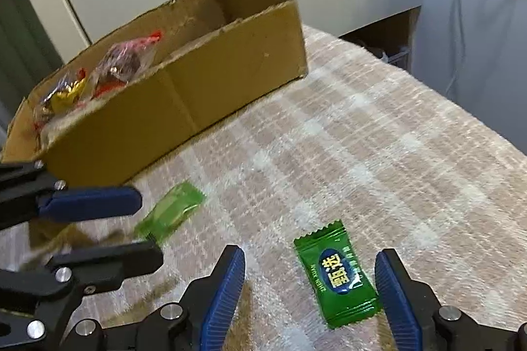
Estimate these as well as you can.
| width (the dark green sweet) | 2 cm |
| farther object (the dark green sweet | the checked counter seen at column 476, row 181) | the checked counter |
